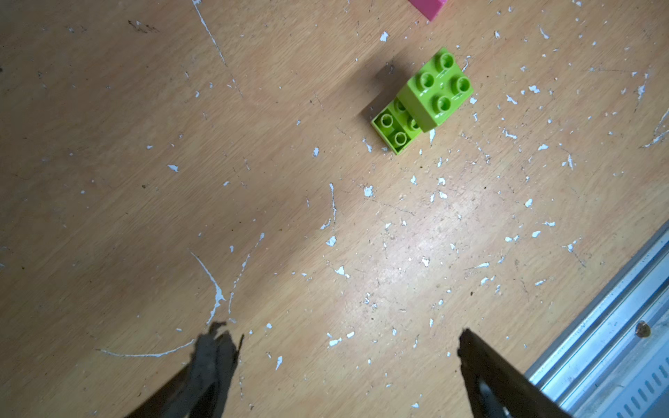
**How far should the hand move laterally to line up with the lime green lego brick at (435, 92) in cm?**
5.6 centimeters right

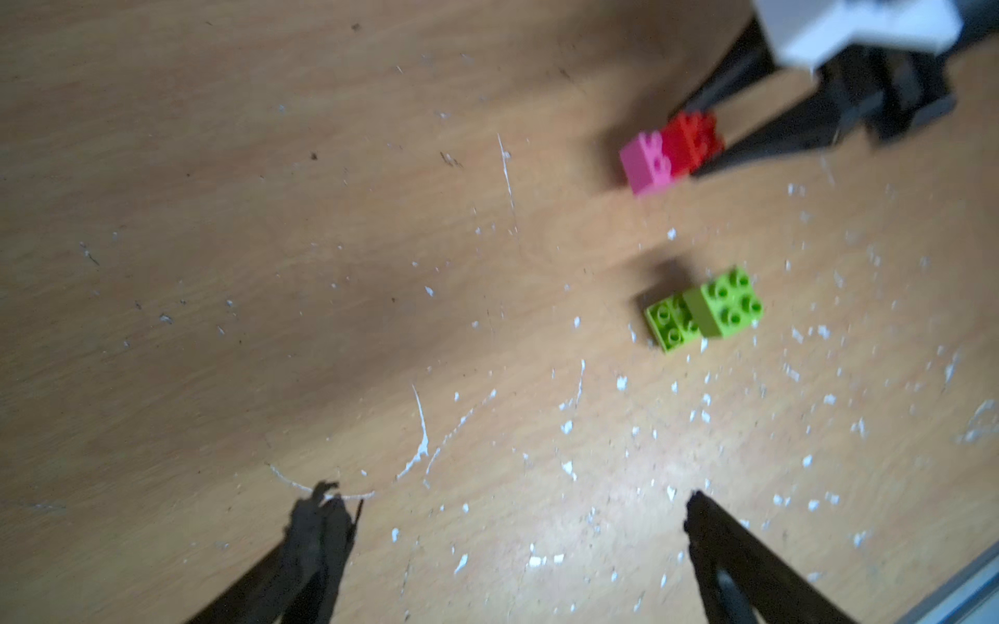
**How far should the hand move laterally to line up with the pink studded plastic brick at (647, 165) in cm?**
9.1 centimeters right

